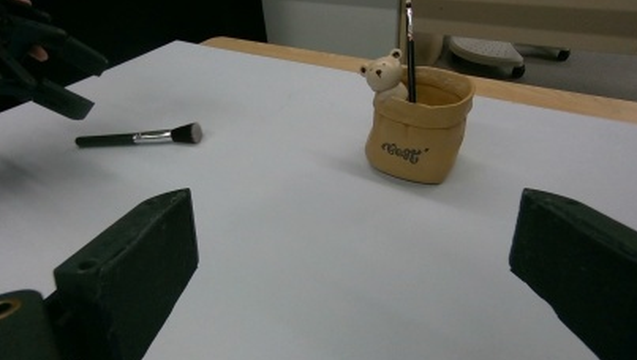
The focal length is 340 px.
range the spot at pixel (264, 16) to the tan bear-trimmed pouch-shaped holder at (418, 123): 1.740 meters.
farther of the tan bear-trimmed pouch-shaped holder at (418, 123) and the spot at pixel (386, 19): The spot at pixel (386, 19).
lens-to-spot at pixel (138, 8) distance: 1.287 meters.
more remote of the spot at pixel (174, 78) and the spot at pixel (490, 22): The spot at pixel (490, 22).
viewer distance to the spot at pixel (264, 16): 1.763 meters.
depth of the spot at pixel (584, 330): 0.072 meters.
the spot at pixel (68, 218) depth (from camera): 0.304 meters.
